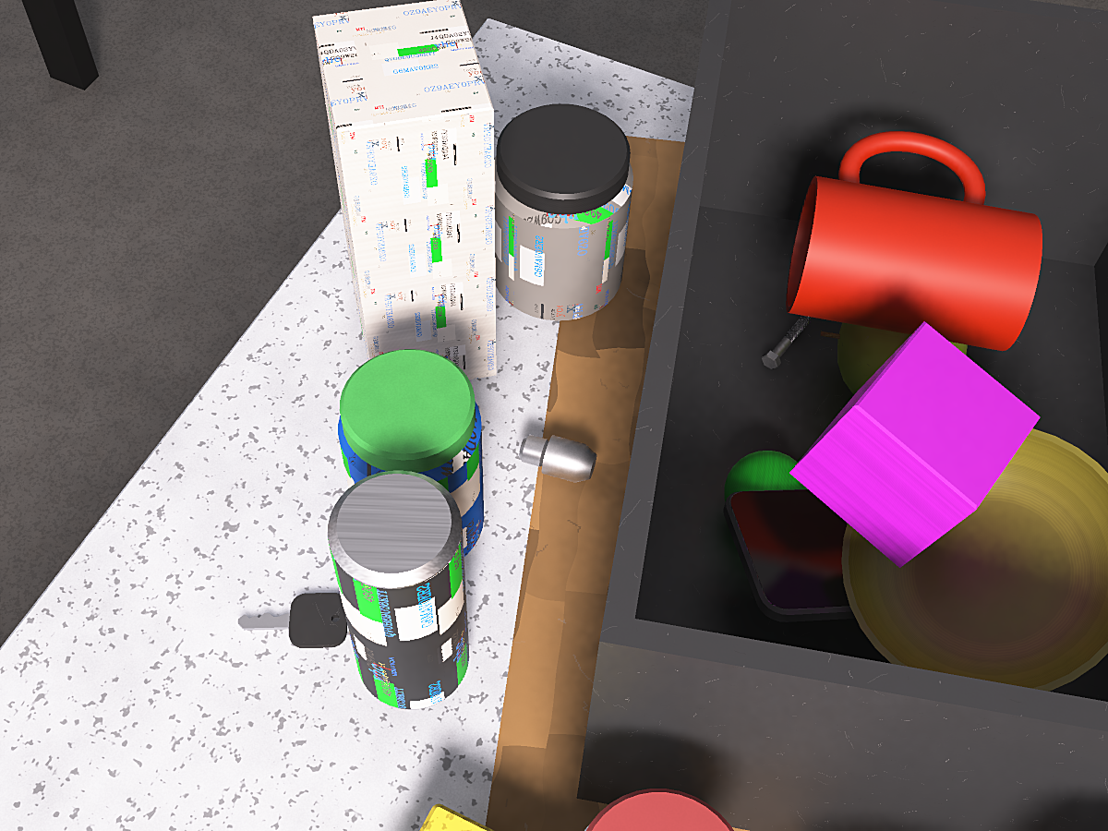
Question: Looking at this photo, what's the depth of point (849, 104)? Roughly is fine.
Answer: Roughly 70 centimetres.

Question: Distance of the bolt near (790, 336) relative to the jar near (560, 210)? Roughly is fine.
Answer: Roughly 16 centimetres.

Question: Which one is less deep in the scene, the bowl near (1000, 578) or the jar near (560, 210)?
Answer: The bowl is closer to the camera.

